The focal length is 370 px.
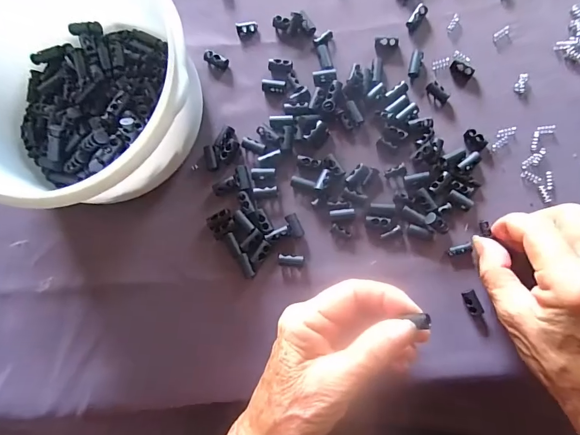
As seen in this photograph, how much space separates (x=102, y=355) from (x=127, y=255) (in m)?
0.075

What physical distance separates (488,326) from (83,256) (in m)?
0.301

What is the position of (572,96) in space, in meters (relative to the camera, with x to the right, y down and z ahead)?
(0.211, -0.091, 0.260)

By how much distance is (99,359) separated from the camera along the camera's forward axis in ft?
0.927

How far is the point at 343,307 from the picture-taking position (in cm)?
21.8

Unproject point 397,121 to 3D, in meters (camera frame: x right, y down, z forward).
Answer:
(0.080, -0.071, 0.268)

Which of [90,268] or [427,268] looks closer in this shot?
[427,268]

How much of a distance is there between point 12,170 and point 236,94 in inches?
6.44

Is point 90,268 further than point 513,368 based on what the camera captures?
Yes

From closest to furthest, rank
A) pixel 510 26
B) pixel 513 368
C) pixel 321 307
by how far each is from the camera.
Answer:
pixel 321 307 → pixel 513 368 → pixel 510 26

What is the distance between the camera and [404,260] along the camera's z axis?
266 mm

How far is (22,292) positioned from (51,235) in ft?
0.152

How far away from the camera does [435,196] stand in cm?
26.0

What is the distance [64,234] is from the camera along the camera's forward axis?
0.292 m

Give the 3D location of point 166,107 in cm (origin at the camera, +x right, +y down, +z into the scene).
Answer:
(-7.1, -6.4, 21.9)

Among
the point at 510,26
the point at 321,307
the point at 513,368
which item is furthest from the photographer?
the point at 510,26

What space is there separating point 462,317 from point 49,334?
301 mm

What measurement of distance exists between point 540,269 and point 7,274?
36.6cm

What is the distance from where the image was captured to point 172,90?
219 millimetres

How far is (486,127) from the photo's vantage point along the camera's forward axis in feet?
0.873

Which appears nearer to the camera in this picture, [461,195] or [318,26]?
[461,195]

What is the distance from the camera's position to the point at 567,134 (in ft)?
0.847

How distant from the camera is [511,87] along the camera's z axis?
26.7 centimetres
